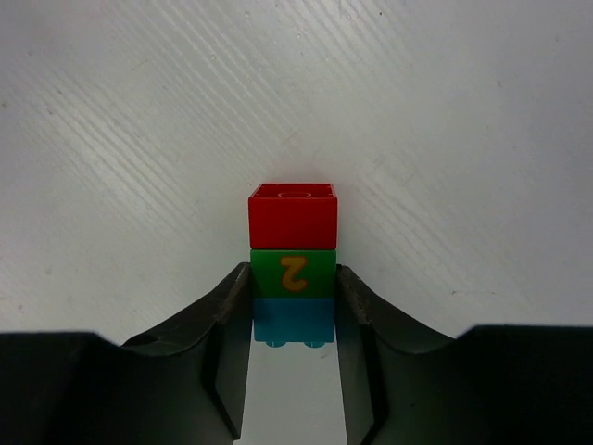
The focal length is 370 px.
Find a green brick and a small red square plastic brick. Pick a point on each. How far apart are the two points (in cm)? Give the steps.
Green brick: pixel (279, 278), depth ≈ 13.5 cm
Small red square plastic brick: pixel (291, 215), depth ≈ 13.0 cm
Difference in the image plane ≈ 2.4 cm
Depth difference = 13.5 - 13.0 = 0.5 cm
Total distance = √(difference in the image plane² + depth difference²) = √(2.4² + 0.5²) = 2.5 cm
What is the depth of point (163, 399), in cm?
5.4
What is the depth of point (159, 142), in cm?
15.6
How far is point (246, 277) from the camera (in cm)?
12.7
